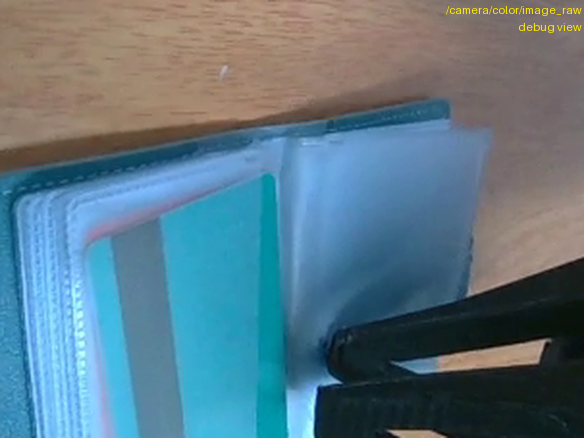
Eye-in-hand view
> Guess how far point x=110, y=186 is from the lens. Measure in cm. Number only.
14.3
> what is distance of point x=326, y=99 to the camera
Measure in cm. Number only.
19.9
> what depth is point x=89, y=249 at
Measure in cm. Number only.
14.1
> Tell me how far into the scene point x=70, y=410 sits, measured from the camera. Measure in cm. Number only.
14.6
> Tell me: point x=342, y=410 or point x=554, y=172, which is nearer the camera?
point x=342, y=410
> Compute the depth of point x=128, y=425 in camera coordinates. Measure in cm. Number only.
15.6
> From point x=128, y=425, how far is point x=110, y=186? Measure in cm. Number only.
5.2
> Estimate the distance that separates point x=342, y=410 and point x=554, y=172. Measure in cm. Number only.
16.7
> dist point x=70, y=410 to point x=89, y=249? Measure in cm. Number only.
3.3
